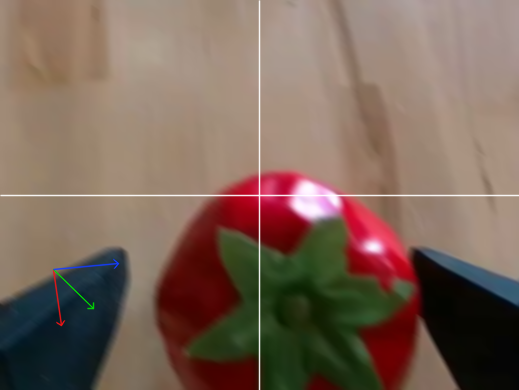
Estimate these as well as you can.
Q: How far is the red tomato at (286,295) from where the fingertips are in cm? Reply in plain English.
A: The straight-line distance between the gripper tips and the red tomato at (286,295) is 2.8 centimeters.
